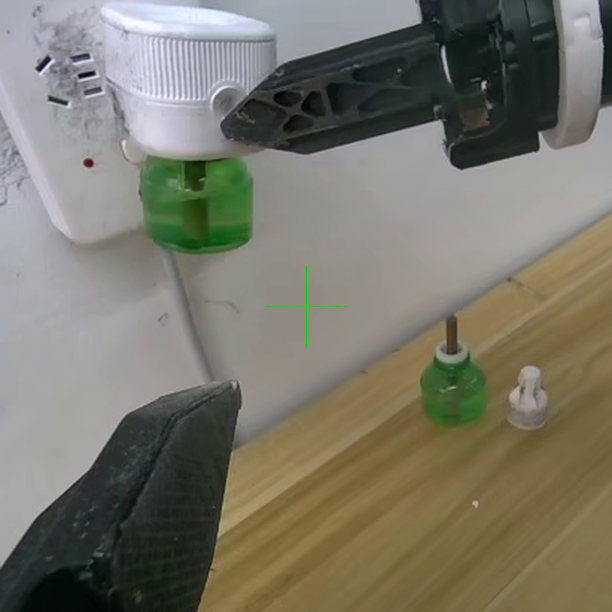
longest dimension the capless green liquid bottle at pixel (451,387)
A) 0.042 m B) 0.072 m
B
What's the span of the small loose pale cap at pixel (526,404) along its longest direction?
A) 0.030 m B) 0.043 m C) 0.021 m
B
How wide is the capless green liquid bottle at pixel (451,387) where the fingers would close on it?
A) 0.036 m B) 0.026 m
A
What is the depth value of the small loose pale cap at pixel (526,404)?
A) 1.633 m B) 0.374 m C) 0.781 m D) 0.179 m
B
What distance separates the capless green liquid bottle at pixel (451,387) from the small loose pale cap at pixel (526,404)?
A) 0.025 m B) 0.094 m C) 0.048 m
C
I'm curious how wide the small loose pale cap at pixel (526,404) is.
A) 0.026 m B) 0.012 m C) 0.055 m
A
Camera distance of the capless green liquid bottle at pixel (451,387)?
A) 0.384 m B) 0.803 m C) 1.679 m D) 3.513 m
A
